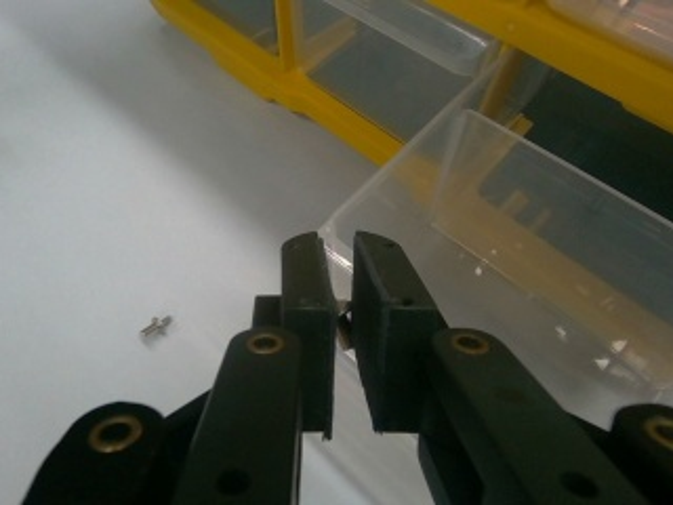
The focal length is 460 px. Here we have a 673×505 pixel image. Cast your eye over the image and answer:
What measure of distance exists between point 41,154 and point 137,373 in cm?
16.2

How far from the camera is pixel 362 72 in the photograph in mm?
232

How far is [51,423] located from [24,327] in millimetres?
54

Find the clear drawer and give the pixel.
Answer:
[531,243]

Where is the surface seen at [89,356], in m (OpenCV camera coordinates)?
(-0.121, 0.051, 0.213)

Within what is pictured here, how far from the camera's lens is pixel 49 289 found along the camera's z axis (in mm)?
229

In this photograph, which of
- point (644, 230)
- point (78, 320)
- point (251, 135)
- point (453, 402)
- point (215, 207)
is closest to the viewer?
point (453, 402)

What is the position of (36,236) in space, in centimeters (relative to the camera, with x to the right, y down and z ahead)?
(-16.9, -0.9, 24.3)

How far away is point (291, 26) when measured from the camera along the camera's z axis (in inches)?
9.48

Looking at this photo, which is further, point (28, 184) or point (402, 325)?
point (28, 184)

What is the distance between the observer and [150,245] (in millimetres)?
243

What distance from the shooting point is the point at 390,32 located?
0.182 m

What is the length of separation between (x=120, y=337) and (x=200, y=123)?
0.470 feet

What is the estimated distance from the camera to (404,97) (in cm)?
22.3

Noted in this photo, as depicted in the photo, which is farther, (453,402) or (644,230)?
(644,230)

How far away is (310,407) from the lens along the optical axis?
3.19 inches

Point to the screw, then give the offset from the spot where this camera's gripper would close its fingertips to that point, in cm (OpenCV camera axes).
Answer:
[156, 327], offset (-8.7, 3.0, 10.5)

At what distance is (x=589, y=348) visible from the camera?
222 millimetres

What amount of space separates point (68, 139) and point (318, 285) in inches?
10.45
